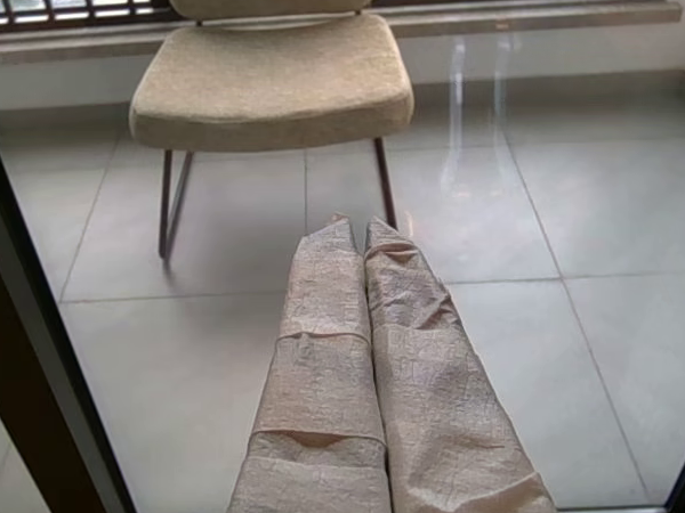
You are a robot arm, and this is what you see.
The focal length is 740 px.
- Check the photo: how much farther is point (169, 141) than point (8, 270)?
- It's 0.70 metres deeper.
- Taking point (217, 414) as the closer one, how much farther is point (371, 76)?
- By about 0.26 metres.
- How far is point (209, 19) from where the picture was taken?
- That's 1.60 metres.
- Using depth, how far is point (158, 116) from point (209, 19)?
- Around 0.31 metres.
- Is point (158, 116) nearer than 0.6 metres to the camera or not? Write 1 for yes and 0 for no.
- 0
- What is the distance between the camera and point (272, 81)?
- Approximately 1.50 metres.
